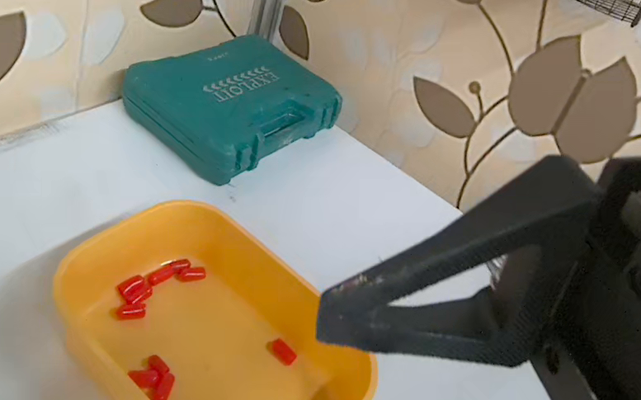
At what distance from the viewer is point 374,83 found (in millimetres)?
830

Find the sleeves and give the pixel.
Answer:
[154,381]

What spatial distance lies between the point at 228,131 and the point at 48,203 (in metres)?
0.197

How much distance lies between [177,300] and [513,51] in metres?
0.494

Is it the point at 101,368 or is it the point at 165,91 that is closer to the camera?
the point at 101,368

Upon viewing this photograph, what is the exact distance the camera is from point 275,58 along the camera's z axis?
791 mm

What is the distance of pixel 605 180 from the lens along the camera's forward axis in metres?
0.158

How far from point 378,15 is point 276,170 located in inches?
10.81

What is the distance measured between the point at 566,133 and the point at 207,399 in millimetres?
518

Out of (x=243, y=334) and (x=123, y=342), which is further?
(x=243, y=334)

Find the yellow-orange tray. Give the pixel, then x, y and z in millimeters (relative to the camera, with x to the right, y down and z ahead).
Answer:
[224, 327], at (-85, 103, 507)

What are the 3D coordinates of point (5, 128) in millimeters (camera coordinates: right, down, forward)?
(-358, -79, 629)

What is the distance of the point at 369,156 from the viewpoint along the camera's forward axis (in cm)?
77.3

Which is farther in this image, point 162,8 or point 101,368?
point 162,8

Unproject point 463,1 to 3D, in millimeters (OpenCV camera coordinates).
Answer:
(189, -248, 705)

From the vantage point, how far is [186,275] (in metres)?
0.528

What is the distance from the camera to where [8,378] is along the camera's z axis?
0.428 meters

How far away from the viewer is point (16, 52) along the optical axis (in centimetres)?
58.7

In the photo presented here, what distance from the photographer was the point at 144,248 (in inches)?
19.95
